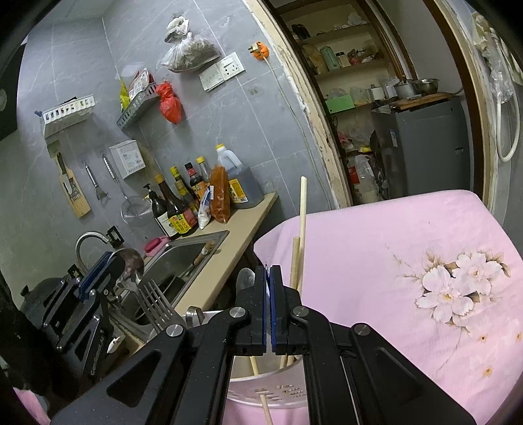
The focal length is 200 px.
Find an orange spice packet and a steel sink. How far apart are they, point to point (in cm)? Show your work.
Orange spice packet: pixel (219, 195), depth ≈ 69.2 cm
Steel sink: pixel (186, 258), depth ≈ 69.7 cm
Offset across the image ≈ 26.1 cm
Depth offset = 69.7 - 69.2 = 0.5 cm
Total distance = √(offset across the image² + depth offset²) = √(26.1² + 0.5²) = 26.1 cm
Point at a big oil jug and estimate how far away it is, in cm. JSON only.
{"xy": [235, 176], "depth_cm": 67.1}
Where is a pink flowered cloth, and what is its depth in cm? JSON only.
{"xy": [408, 229], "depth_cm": 30.9}
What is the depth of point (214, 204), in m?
0.714
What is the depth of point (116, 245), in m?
0.644
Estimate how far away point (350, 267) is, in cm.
31.2
